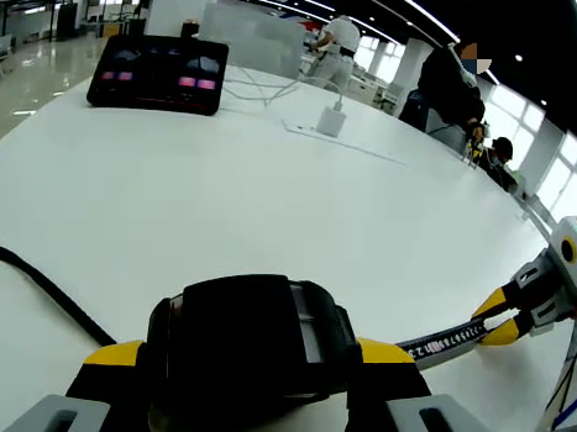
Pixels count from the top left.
What's the z-distance of the spot at pixel [341, 270] from the camera?
A) 23 cm B) 63 cm C) 38 cm D) 13 cm
A
Who's closer to the camera, the small white block seen at [331, 122] or the spot at pixel [83, 209]?
A) the spot at pixel [83, 209] B) the small white block seen at [331, 122]
A
Straight-line distance, the small white block seen at [331, 122] to the black strap seen at [59, 296]?
A) 379 cm B) 96 cm C) 48 cm D) 190 cm
C
What's the distance to the black strap seen at [59, 296] from the camera position?
A) 15 cm B) 10 cm C) 24 cm D) 7 cm
B
Would you say the spot at pixel [426, 296] is behind the spot at pixel [261, 115], depth-wise, from the camera's view?
A) No B) Yes
A
Which is nearest the camera out of the spot at pixel [177, 104] and the spot at pixel [113, 26]?
A) the spot at pixel [177, 104] B) the spot at pixel [113, 26]
A
